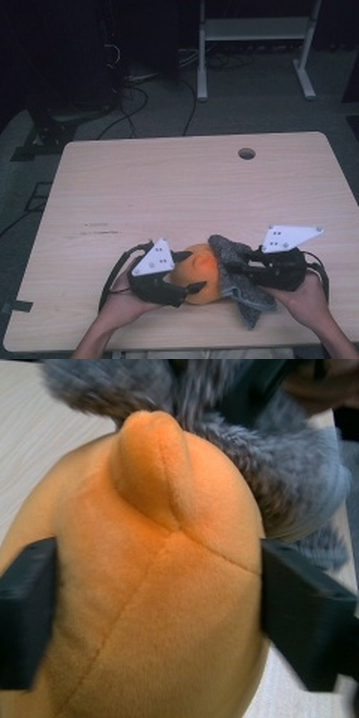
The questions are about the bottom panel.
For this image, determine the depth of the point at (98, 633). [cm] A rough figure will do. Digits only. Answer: 8
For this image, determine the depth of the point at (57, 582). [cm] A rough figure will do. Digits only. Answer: 8
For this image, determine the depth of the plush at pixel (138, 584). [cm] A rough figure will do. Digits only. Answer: 8
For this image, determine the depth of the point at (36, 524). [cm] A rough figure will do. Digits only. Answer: 9
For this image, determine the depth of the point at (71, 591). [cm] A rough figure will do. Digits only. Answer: 8
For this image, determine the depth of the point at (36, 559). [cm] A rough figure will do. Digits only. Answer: 7
